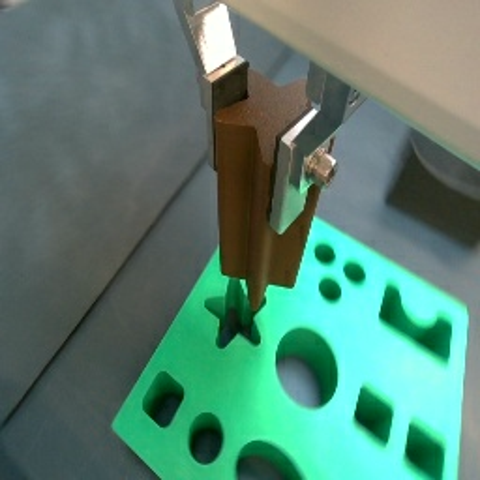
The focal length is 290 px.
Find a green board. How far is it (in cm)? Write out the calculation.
Pixel: (383, 349)
Edge pixels: (158, 349), (464, 349)
Apparent size = 464 - 158 = 306 px
Real size ≈ 26.6 cm
Depth = focal length * real size / apparent size = 290 * 26.6 / 306 = 25.2 cm
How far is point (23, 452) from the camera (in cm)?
24.6
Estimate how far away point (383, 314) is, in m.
0.303
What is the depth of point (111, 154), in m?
0.322
